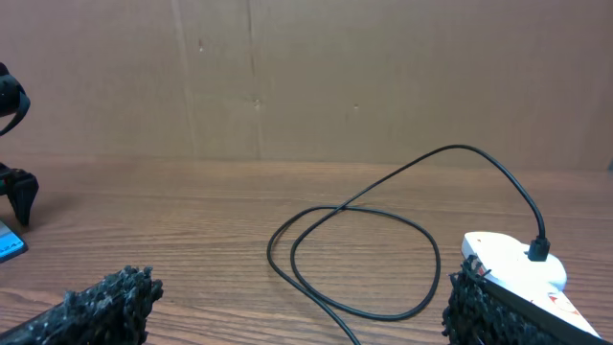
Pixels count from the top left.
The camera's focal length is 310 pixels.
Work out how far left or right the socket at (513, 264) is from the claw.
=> Right 0.192 meters.
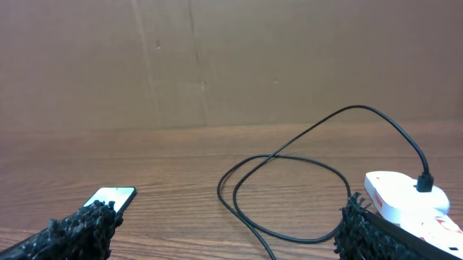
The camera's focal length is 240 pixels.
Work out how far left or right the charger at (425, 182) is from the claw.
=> Right 0.223 meters.
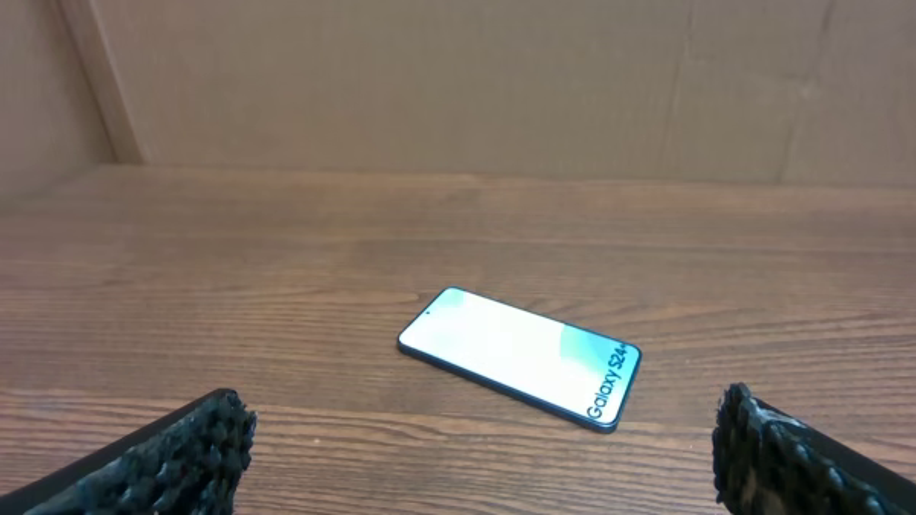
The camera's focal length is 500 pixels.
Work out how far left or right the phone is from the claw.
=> Right 0.020 meters.
